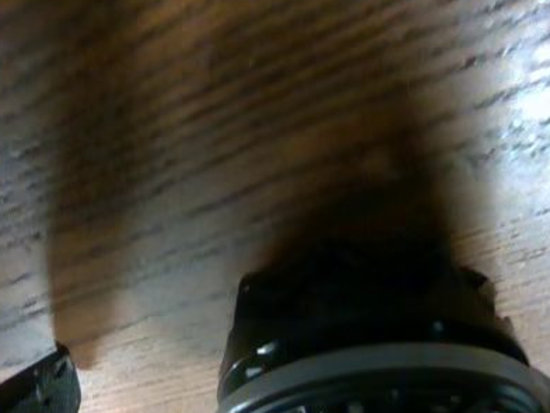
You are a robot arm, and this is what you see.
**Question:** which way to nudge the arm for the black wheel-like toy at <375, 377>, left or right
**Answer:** right

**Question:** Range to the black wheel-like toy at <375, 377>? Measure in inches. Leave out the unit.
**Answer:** 2

